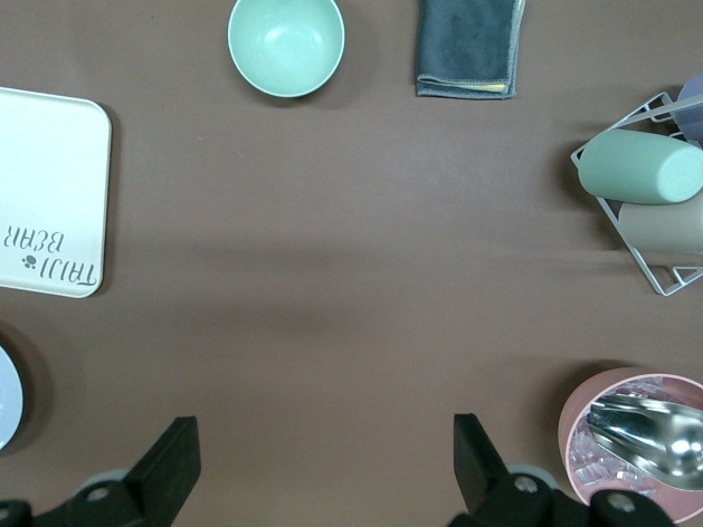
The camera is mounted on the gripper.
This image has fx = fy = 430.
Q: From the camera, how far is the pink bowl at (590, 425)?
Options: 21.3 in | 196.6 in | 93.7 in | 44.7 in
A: 21.3 in
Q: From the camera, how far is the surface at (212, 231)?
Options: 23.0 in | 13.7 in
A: 23.0 in
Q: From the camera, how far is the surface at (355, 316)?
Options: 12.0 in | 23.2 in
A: 23.2 in
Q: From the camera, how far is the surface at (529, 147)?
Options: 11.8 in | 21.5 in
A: 21.5 in
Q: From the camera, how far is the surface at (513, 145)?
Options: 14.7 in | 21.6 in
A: 21.6 in
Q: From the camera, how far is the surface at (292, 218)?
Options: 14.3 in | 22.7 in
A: 22.7 in
